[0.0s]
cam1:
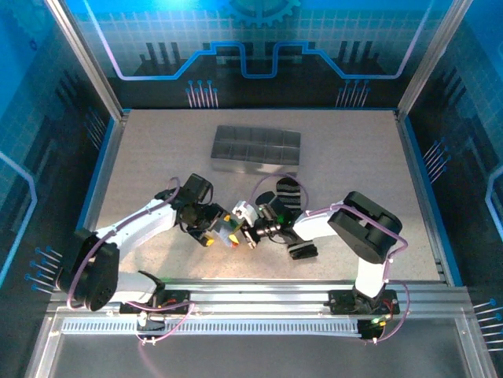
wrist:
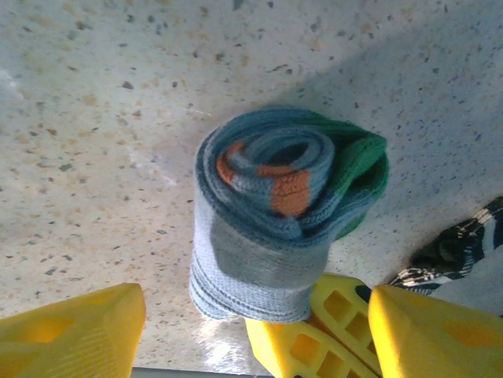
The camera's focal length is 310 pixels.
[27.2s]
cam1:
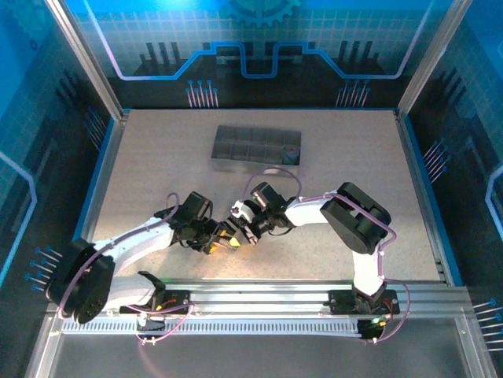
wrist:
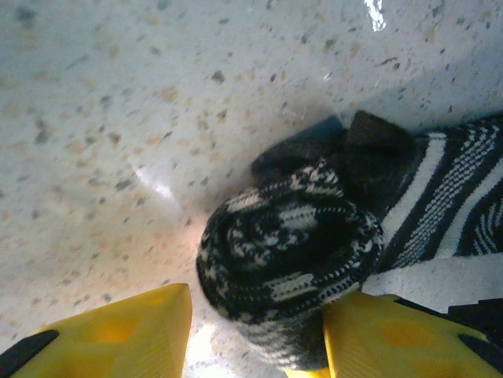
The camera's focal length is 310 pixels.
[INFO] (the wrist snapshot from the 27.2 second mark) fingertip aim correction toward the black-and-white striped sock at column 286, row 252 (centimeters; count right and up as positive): (0.8, 2.2)
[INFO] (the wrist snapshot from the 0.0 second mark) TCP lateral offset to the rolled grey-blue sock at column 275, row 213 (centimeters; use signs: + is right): 0.6
